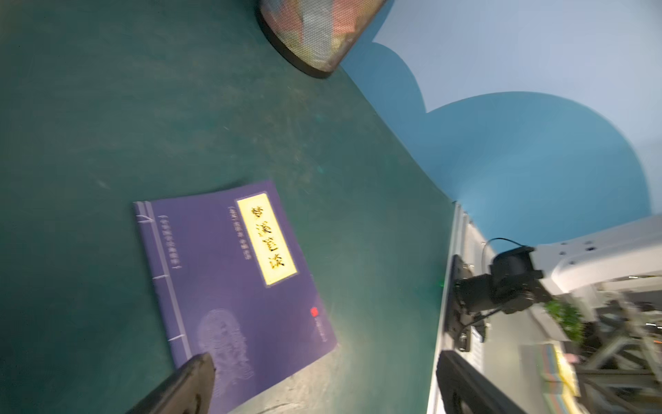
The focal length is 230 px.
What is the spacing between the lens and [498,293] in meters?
0.389

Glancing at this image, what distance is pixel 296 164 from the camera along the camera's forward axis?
341 millimetres

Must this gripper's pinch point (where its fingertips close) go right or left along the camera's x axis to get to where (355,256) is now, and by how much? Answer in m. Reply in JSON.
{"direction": "right", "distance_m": 0.041}

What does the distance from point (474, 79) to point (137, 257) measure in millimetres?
659

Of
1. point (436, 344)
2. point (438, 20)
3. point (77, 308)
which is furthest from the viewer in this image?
point (438, 20)

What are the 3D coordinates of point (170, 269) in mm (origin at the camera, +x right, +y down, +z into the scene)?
(-135, 43, 199)

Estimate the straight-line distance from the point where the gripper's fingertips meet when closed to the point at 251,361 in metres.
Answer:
0.151

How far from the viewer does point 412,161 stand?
1.932ft

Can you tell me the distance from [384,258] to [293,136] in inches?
9.18

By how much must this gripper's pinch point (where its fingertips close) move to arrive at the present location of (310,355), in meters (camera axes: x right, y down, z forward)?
(-0.018, 0.084, 0.143)

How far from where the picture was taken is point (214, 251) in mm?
223

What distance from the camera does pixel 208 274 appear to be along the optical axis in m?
0.213

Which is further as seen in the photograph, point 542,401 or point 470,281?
point 542,401

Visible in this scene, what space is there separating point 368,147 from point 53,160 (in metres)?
0.439

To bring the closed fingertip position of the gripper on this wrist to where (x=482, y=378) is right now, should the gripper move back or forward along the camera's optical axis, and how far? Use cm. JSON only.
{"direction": "back", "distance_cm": 2.4}

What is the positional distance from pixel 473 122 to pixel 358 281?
47.6cm

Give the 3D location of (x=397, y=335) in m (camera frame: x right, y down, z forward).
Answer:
(0.098, 0.158, 0.328)

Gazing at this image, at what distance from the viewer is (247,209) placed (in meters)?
0.253

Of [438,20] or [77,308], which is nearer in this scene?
[77,308]

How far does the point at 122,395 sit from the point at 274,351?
0.363 ft

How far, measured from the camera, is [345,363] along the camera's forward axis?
0.867 ft

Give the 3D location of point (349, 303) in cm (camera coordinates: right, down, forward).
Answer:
(2.8, 10.6, 30.0)

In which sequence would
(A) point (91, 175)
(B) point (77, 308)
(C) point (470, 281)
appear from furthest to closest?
1. (C) point (470, 281)
2. (A) point (91, 175)
3. (B) point (77, 308)

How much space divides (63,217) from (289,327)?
0.665 ft

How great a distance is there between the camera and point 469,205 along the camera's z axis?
0.641 m

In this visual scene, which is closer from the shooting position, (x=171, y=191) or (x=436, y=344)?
(x=171, y=191)

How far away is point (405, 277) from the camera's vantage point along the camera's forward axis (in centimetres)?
38.8
